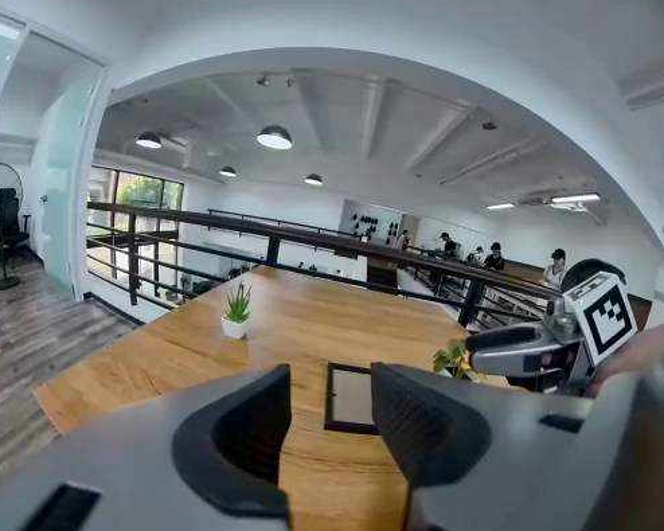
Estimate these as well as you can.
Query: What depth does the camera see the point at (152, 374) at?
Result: 25.0 centimetres
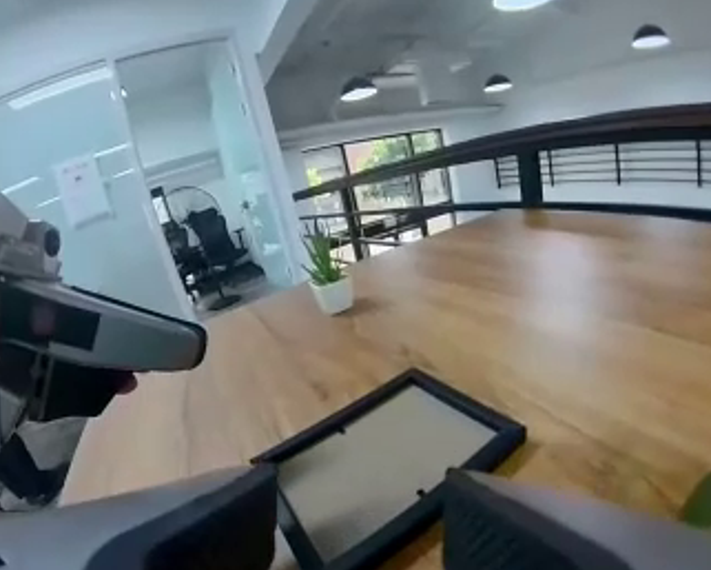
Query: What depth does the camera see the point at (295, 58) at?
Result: 411.6 centimetres
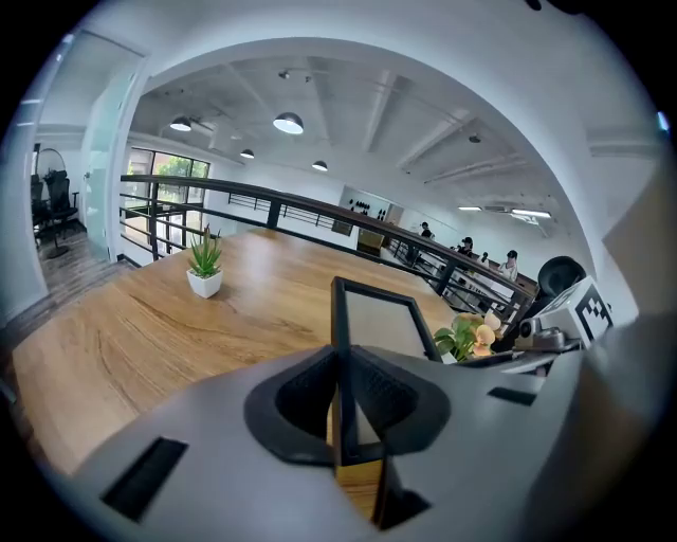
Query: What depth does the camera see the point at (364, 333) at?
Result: 13.1 centimetres
